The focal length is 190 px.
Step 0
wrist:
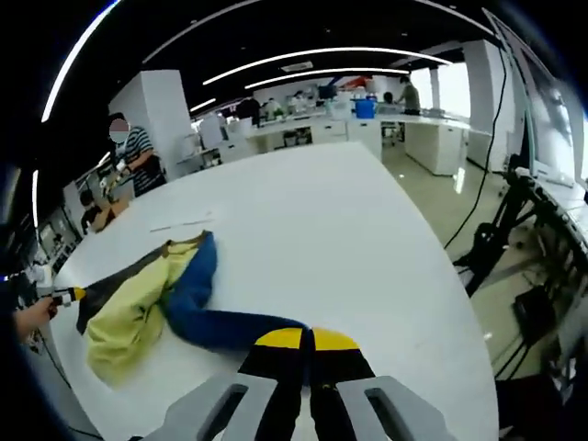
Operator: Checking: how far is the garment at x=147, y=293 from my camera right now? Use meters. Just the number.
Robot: 0.247
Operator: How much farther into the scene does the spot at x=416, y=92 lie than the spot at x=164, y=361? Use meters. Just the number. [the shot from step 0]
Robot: 2.215
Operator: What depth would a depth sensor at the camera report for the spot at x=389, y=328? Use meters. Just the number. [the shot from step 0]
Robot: 0.171
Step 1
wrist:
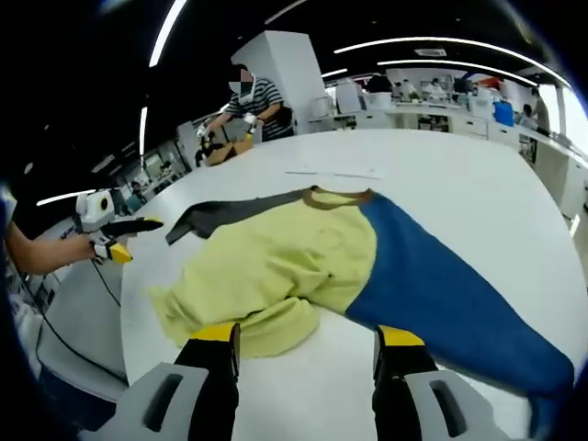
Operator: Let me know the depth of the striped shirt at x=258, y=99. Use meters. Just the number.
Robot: 1.256
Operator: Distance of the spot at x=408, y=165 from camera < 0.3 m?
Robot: no
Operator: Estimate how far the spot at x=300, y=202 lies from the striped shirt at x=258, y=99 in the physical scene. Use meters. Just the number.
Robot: 1.432
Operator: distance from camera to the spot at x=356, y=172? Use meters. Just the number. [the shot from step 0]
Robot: 0.515
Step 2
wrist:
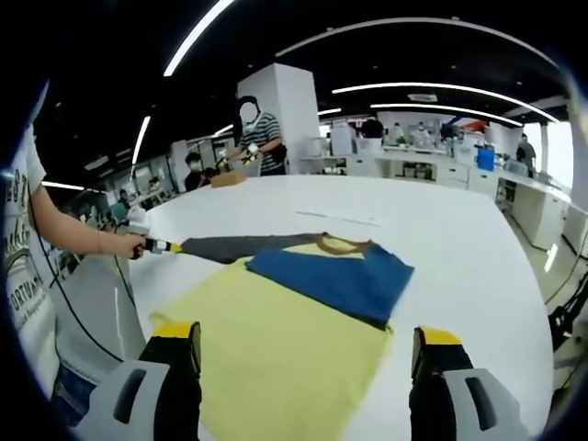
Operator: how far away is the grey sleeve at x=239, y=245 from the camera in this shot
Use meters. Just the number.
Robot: 0.488
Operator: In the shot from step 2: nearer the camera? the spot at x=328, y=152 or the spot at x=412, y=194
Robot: spot at x=412, y=194
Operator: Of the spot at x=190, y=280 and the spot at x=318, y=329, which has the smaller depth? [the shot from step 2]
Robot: spot at x=318, y=329
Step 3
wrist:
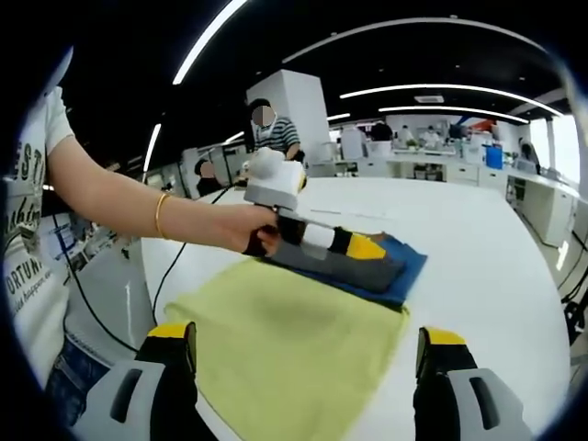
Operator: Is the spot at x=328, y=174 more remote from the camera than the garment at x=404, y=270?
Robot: yes
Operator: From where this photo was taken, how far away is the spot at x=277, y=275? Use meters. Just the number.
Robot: 0.348
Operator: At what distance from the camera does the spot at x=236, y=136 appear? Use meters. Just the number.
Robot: 4.496
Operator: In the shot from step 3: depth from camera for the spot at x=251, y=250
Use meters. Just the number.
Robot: 0.241
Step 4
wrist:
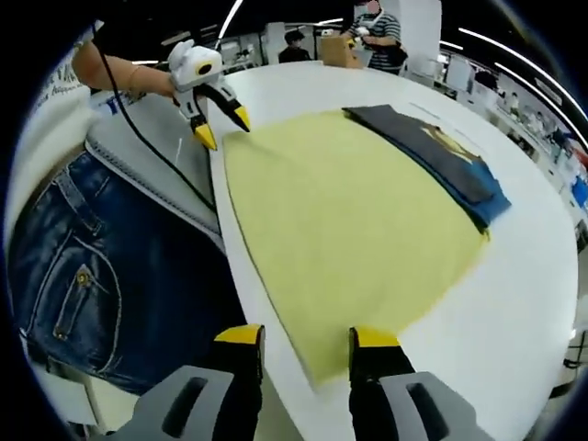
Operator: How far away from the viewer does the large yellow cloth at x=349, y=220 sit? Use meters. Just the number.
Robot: 0.179
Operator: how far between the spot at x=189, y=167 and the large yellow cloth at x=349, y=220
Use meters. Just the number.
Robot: 0.213
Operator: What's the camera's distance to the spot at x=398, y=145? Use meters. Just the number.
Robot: 0.247
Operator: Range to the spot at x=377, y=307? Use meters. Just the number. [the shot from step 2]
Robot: 0.253
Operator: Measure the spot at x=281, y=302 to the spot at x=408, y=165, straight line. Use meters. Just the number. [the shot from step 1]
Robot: 0.403
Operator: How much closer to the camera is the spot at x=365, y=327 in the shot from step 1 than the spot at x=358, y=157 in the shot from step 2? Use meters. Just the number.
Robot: 2.141
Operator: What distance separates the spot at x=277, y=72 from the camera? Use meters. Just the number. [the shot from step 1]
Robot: 2.068
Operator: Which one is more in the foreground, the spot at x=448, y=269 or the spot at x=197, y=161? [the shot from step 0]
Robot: spot at x=448, y=269
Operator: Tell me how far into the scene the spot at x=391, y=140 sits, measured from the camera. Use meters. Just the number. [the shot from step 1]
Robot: 0.579
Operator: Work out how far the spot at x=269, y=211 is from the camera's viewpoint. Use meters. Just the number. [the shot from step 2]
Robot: 0.705
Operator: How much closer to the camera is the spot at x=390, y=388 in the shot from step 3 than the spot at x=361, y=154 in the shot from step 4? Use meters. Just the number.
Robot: 0.101
